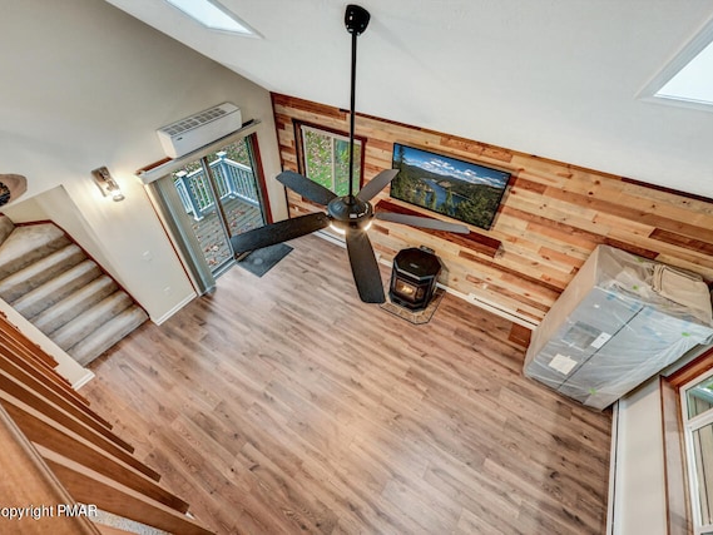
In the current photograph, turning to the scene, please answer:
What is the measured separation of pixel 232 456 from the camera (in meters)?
3.20

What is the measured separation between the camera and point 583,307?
3.05m

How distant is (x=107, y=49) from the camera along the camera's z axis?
2.54 meters

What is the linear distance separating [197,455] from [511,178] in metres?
4.27

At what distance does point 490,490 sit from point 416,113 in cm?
351

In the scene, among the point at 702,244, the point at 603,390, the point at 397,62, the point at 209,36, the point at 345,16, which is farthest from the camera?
the point at 603,390

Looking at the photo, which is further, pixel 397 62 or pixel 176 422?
pixel 176 422

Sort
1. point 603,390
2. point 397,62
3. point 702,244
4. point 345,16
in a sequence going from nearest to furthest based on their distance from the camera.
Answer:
point 345,16, point 397,62, point 702,244, point 603,390

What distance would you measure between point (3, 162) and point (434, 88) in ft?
10.4

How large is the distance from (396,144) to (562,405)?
11.4 feet

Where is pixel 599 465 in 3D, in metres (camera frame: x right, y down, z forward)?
(2.38, 1.95, 3.32)

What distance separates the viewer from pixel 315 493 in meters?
3.04

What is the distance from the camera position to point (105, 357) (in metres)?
3.81

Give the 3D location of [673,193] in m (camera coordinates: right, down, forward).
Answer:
(2.60, -0.61, 2.81)

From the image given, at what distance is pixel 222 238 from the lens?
5537mm

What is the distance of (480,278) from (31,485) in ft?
14.7

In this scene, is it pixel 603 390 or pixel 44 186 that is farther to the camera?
pixel 603 390

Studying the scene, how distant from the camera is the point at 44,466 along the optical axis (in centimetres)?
46

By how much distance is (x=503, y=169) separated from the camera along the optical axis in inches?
135

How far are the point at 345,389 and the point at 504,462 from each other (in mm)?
1746

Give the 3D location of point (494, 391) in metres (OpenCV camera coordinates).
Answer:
(1.56, 1.42, 3.81)

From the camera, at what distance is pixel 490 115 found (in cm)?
224
